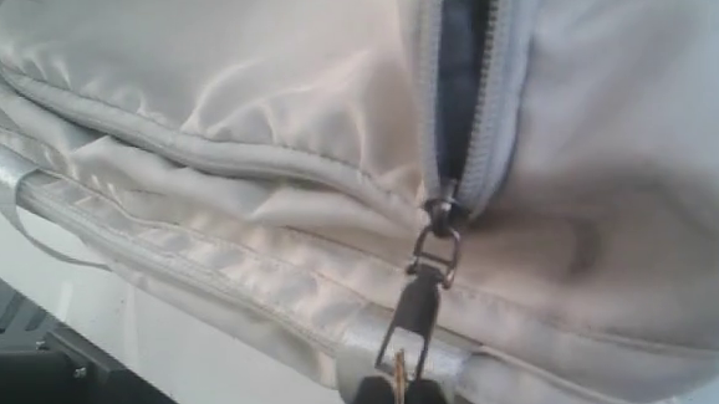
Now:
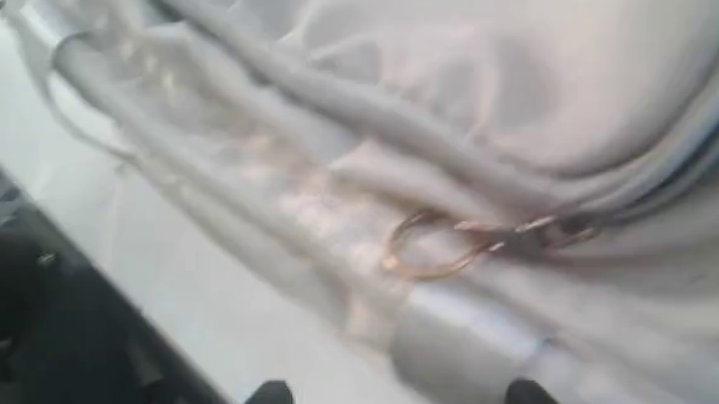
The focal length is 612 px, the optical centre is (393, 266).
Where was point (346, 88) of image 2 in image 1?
[250, 150]
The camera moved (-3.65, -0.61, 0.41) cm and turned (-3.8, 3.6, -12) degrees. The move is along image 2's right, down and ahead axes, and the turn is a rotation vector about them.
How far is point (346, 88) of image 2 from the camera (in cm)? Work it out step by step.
Match in image 1: (250, 150)
Lens distortion: small
Corrected for the turn = (250, 150) rotated by (3.8, -3.6, 12) degrees = (239, 73)
Shift in x = 239 - 346 = -107 px
Pixels from centre = 239 - 393 = -154 px
Depth = (focal length * move right - pixels from centre * move ahead) / shift = (612 * (-3.65) - (-154) * 0.41) / (-107) = (-2233.8 - (-63.14)) / (-107) = -2170.66 / (-107) = 20.3 cm
